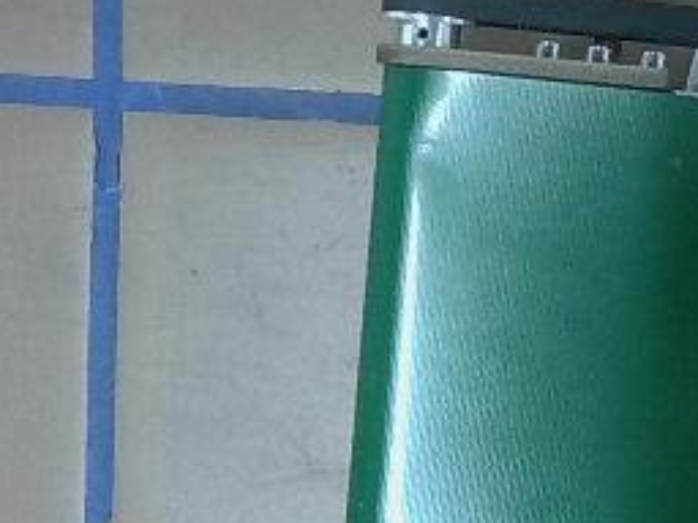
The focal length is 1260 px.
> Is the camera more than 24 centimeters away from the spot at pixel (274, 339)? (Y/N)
Y
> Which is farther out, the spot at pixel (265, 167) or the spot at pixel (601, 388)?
spot at pixel (265, 167)
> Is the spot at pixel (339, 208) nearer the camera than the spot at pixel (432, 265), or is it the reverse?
spot at pixel (432, 265)
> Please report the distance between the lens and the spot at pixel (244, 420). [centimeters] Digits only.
44.1
